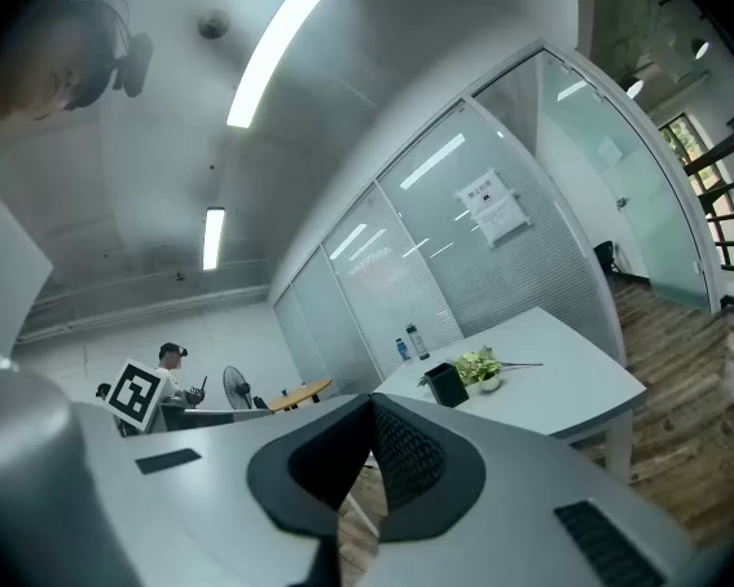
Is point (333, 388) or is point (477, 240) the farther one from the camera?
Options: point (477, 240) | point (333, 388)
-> point (333, 388)
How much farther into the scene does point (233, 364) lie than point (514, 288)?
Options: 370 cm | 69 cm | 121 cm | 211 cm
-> 211 cm
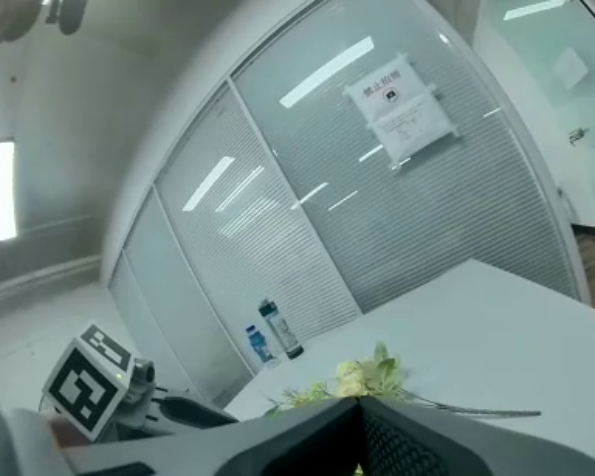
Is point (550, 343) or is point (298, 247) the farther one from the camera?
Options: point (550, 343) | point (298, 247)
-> point (298, 247)
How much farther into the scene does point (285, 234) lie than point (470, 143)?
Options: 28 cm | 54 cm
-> 54 cm
